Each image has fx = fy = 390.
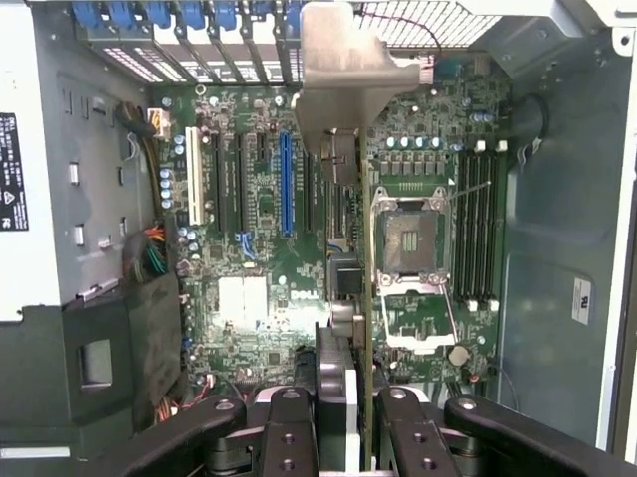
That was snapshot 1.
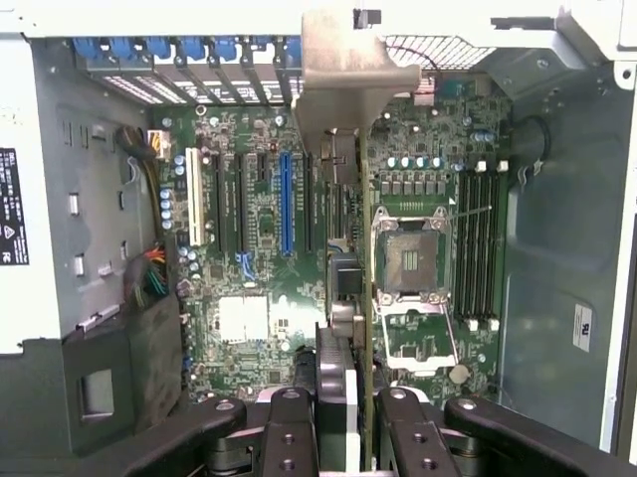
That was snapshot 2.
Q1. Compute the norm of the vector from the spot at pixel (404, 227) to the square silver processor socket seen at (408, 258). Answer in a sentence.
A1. The real-world distance between the spot at pixel (404, 227) and the square silver processor socket seen at (408, 258) is approximately 3.0 centimetres.

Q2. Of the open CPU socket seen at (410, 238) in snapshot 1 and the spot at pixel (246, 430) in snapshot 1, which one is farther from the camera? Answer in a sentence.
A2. Of the spot at pixel (246, 430) in snapshot 1 and the open CPU socket seen at (410, 238) in snapshot 1, the one farther from the camera is the open CPU socket seen at (410, 238) in snapshot 1.

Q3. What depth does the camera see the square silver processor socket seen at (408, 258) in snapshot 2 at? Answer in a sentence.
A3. The square silver processor socket seen at (408, 258) in snapshot 2 is at a depth of 36.9 centimetres.

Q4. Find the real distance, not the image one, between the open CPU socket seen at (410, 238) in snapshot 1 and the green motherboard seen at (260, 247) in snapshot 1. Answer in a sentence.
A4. A string stretched from the open CPU socket seen at (410, 238) in snapshot 1 to the green motherboard seen at (260, 247) in snapshot 1 would measure 14.1 centimetres.

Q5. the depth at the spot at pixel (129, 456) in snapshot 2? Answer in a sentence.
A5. Seen from the camera, the spot at pixel (129, 456) in snapshot 2 lies at a depth of 7.7 centimetres.

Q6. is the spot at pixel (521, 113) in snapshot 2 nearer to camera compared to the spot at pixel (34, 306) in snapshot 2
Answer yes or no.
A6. No.

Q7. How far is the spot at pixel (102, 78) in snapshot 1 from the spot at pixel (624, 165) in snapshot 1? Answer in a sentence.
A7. In the real scene, the spot at pixel (102, 78) in snapshot 1 and the spot at pixel (624, 165) in snapshot 1 are separated by 33.7 centimetres, point to point.

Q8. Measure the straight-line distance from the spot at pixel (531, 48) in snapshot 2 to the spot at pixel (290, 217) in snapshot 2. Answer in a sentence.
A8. The spot at pixel (290, 217) in snapshot 2 lies at a distance from the spot at pixel (531, 48) in snapshot 2 of about 22.0 centimetres.

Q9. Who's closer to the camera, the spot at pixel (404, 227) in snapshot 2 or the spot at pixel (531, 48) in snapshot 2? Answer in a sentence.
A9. For the spot at pixel (404, 227) in snapshot 2 versus the spot at pixel (531, 48) in snapshot 2, closer to the camera is the spot at pixel (531, 48) in snapshot 2.

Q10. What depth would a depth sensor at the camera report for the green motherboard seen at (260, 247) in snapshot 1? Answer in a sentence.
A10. Judging by eye, the green motherboard seen at (260, 247) in snapshot 1 is 36.8 centimetres from the camera.

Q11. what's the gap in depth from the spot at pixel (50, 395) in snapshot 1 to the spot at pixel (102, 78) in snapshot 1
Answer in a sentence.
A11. The difference in camera distance, the spot at pixel (102, 78) in snapshot 1 minus the spot at pixel (50, 395) in snapshot 1, is 4.5 centimetres.

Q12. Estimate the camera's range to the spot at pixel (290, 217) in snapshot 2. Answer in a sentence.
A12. Along the camera's viewing axis, the spot at pixel (290, 217) in snapshot 2 is 36.2 centimetres out.

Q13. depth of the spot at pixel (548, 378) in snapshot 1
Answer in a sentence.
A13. The spot at pixel (548, 378) in snapshot 1 sits 30.3 centimetres from the camera.

